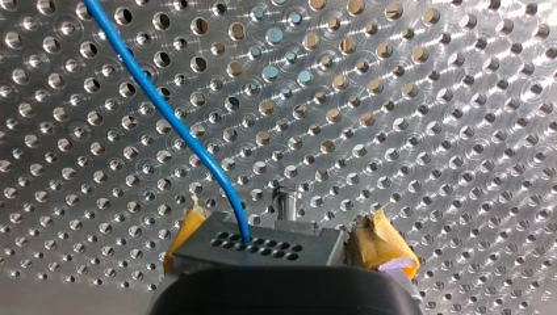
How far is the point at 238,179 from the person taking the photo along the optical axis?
0.256m

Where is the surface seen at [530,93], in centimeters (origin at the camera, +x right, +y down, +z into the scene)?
(14.3, -4.3, 22.6)

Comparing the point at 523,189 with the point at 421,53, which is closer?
the point at 421,53

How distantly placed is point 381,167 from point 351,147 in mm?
24

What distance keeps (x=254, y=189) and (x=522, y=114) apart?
0.548 ft

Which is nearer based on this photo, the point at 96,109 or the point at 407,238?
the point at 96,109

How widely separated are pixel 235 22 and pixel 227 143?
0.232 ft

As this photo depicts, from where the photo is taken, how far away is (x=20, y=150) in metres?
0.247

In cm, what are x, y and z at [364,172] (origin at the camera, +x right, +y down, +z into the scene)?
(5.4, 0.3, 25.1)

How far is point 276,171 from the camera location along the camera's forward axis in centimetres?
25.2

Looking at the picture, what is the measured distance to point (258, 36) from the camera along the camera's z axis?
0.214 metres

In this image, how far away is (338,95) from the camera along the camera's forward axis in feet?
0.750

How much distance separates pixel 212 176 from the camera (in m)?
0.257

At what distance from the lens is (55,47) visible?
21.9 centimetres

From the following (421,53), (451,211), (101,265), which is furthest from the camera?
(101,265)

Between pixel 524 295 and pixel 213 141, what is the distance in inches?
10.12

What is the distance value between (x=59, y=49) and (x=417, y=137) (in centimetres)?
21.1

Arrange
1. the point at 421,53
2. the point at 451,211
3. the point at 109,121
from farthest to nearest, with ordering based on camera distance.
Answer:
the point at 451,211
the point at 109,121
the point at 421,53

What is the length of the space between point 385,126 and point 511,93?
72 millimetres

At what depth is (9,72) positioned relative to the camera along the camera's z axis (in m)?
0.224

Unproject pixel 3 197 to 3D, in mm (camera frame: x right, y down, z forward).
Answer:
(-184, 19, 263)

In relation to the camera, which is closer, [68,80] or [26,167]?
[68,80]

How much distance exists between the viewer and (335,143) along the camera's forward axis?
0.796 ft
